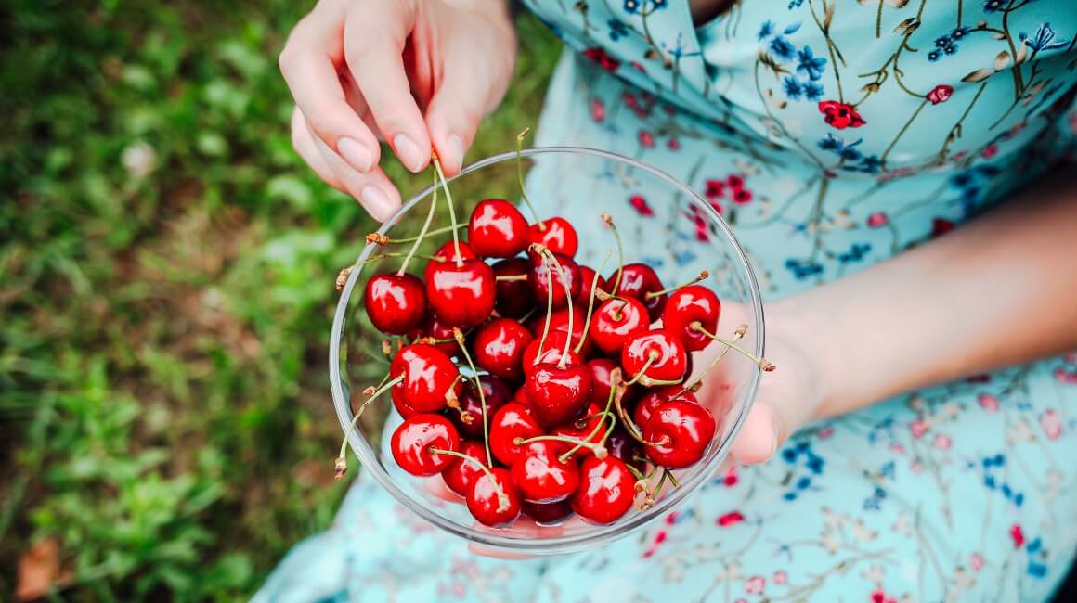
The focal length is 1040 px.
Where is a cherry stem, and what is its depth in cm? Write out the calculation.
Location: (477, 387)
Edges: (458, 327), (492, 478)
Span in the image = sqrt((492 - 458)^2 + (478 - 327)^2) = 155 px
Actual span: about 5.1 cm
Distance from the camera = focal length * actual span / span in the image = 1040 * 5.1 / 155 = 34.2 cm
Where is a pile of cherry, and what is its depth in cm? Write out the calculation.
Location: (540, 369)
Edges: (366, 299), (712, 437)
Span in the image = sqrt((712 - 366)^2 + (437 - 299)^2) = 373 px
Actual span: about 12.4 cm
Distance from the camera = focal length * actual span / span in the image = 1040 * 12.4 / 373 = 34.6 cm
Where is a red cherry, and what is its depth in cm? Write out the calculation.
Location: (679, 433)
Edges: (648, 456), (708, 410)
Span in the image = sqrt((708 - 648)^2 + (456 - 410)^2) = 76 px
Actual span: about 2.4 cm
Distance from the camera = focal length * actual span / span in the image = 1040 * 2.4 / 76 = 32.8 cm
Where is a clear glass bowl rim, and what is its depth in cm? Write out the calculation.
Location: (600, 531)
Edges: (377, 480), (748, 263)
Span in the image = sqrt((748 - 377)^2 + (480 - 263)^2) = 430 px
Actual span: about 13.7 cm
Distance from the camera = focal length * actual span / span in the image = 1040 * 13.7 / 430 = 33.1 cm
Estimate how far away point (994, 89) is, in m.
0.357
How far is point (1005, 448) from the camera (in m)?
0.415
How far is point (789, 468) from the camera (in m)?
0.418
